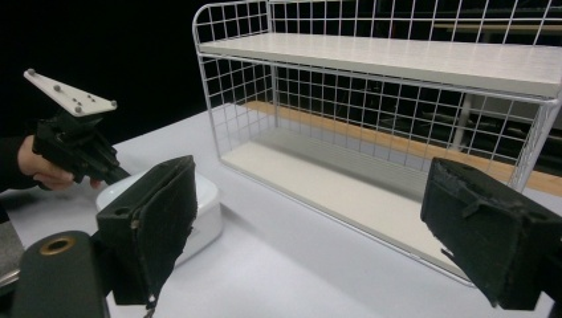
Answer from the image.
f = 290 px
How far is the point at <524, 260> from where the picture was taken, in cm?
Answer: The camera is 6.1cm from the point at <524, 260>.
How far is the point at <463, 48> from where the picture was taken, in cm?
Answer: The camera is 31.0cm from the point at <463, 48>.
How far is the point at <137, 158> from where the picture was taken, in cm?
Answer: The camera is 54.2cm from the point at <137, 158>.
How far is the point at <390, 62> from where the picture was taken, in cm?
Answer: The camera is 25.9cm from the point at <390, 62>.
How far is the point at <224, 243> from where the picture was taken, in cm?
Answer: The camera is 34.8cm from the point at <224, 243>.
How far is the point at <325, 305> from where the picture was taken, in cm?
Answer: The camera is 27.2cm from the point at <325, 305>.
